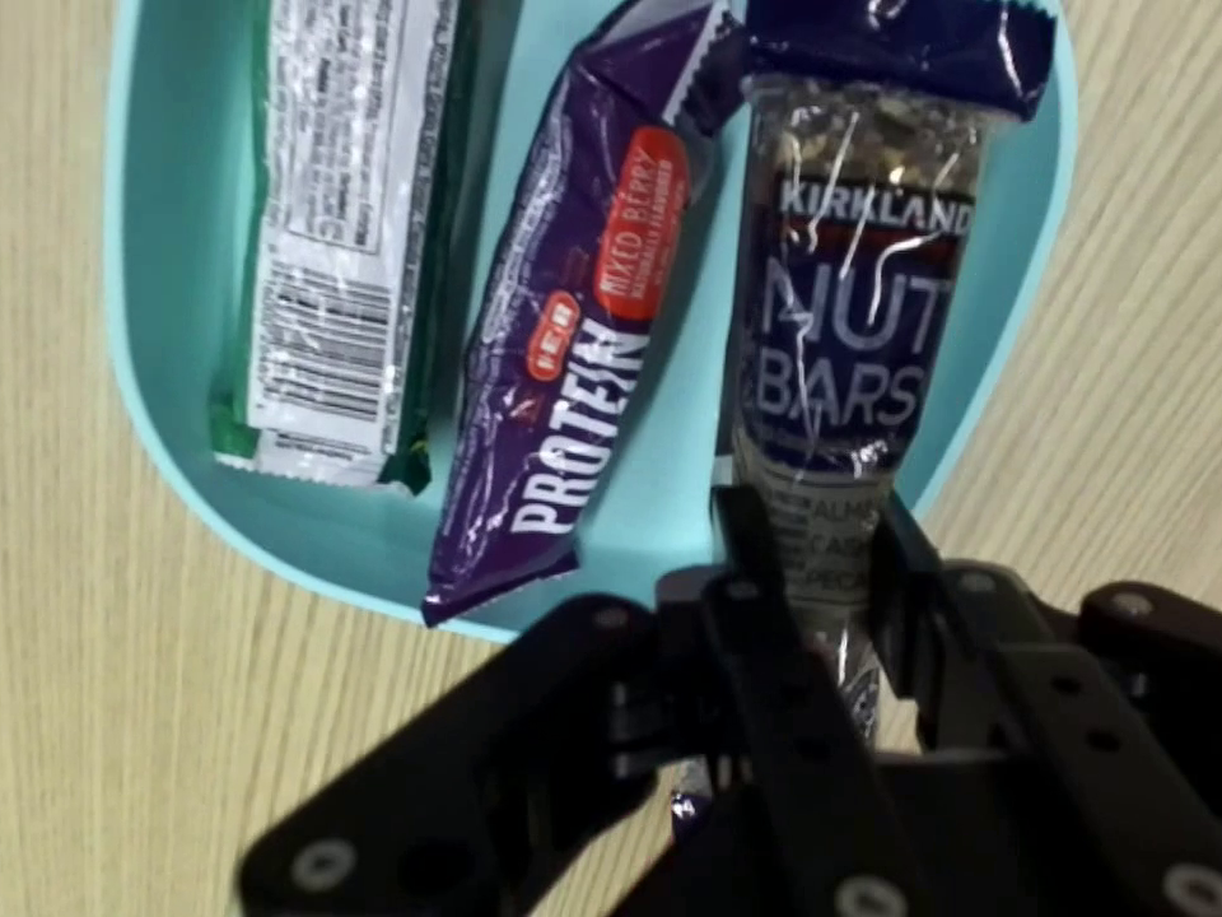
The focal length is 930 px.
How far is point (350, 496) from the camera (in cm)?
23.8
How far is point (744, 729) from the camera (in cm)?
9.2
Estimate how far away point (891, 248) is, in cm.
12.9
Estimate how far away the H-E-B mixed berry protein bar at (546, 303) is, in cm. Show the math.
True size ≈ 3.4 cm
Opposite edges: (488, 283), (649, 338)
Apparent size = √((649 - 488)² + (338 - 283)²) = 170 px
Distance from the camera = focal length × true size / apparent size = 930 × 3.4 / 170 = 18.6 cm
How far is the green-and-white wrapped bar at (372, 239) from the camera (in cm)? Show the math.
True size ≈ 3.7 cm
Opposite edges: (254, 227), (446, 247)
Apparent size = √((446 - 254)² + (247 - 227)²) = 193 px
Distance from the camera = focal length × true size / apparent size = 930 × 3.7 / 193 = 17.8 cm
